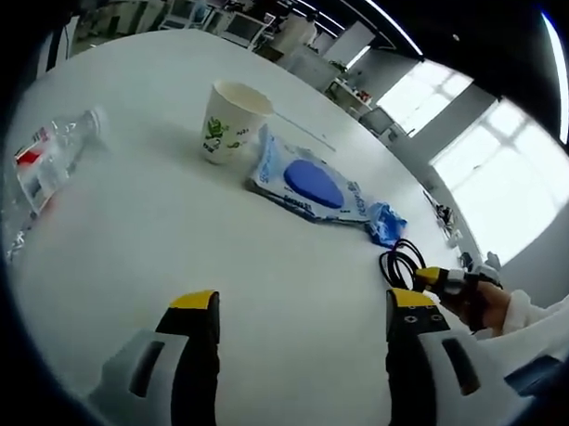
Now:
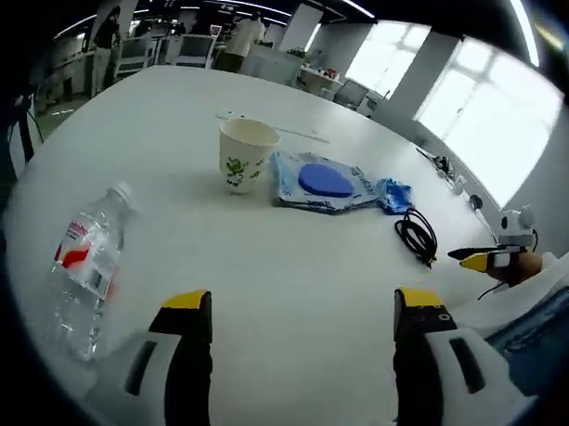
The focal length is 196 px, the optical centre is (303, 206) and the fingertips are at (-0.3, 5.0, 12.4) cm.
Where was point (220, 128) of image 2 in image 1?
[214, 84]
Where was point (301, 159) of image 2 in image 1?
[297, 152]
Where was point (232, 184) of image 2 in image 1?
[208, 149]
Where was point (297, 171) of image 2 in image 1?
[287, 162]
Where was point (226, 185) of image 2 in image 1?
[202, 149]
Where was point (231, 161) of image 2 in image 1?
[212, 121]
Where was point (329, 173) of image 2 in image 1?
[323, 177]
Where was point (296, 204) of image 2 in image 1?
[270, 195]
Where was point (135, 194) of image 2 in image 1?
[110, 127]
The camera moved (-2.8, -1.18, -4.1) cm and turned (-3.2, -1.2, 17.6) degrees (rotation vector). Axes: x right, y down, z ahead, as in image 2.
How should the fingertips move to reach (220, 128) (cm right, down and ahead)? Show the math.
In image 1: (214, 84)
Lens distortion: too large to triangulate
Estimated depth: about 19.1 cm
Right of the camera: about -9.2 cm
Down from the camera: about -8.6 cm
Offset = (right, down, depth) - fingertips = (-9.2, -8.6, 19.1) - (-0.3, 5.0, 12.4) = (-8.9, -13.6, 6.7) cm
Between the fingers? no
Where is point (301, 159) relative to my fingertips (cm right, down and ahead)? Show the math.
In image 1: (297, 152)
Lens distortion: small
Corrected for the turn = (297, 152) rotated by (3.2, 1.2, -17.6) degrees = (283, 144)
Shift in x = 283 - 301 = -18 px
Pixels from centre = 283 - 303 = -20 px
Depth = (focal length * move right - pixels from centre * move ahead) / shift = (196 * (-2.8) - (-20) * (-4.1)) / (-18) = (-548.8 - 82) / (-18) = -630.8 / (-18) = 35.0 cm
Right of the camera: about -0.4 cm
Down from the camera: about -8.6 cm
Offset = (right, down, depth) - fingertips = (-0.4, -8.6, 35.0) - (-0.3, 5.0, 12.4) = (-0.1, -13.6, 22.6) cm
Between the fingers? no
